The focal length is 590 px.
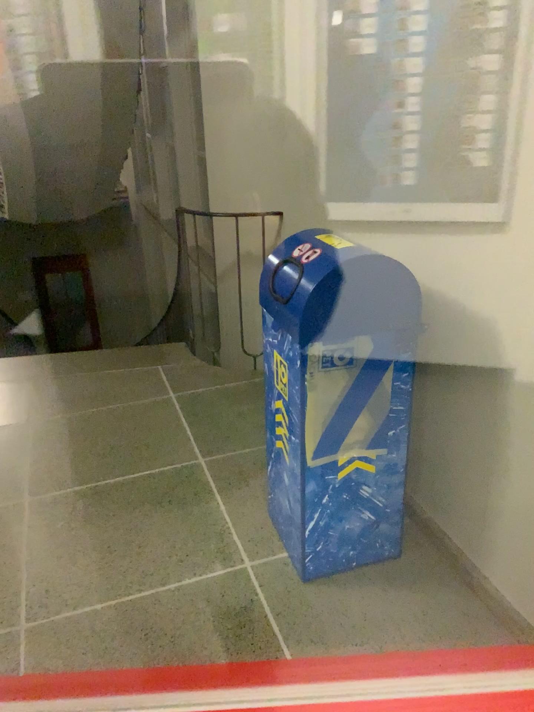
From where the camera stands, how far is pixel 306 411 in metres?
1.71

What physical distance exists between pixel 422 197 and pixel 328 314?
96 cm

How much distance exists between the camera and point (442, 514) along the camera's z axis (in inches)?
81.3

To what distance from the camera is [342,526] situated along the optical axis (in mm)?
1907

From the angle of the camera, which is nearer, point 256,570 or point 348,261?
point 348,261

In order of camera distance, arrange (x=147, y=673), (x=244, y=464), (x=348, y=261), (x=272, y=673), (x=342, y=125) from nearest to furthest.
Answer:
(x=272, y=673) → (x=147, y=673) → (x=244, y=464) → (x=348, y=261) → (x=342, y=125)

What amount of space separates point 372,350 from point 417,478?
26.7 inches

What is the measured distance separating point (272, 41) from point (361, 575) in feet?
8.12

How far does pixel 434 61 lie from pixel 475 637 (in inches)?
68.4

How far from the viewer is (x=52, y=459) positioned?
8.52ft

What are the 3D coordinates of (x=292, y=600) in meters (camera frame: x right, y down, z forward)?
(0.08, 0.80, 1.87)

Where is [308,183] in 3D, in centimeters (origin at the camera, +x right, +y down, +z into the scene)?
(6, -24, 86)

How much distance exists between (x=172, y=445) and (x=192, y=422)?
95mm

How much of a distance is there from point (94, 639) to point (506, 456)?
4.25 ft

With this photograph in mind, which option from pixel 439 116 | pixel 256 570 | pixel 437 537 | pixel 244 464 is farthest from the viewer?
pixel 437 537

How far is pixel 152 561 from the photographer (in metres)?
1.63

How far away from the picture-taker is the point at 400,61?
1.88 meters

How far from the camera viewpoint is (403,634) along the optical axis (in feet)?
5.70

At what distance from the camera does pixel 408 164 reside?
75.8 inches

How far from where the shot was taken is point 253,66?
321 cm

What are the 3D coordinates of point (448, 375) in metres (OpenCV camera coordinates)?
(0.59, 0.09, 1.92)

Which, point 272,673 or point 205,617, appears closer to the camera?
point 272,673
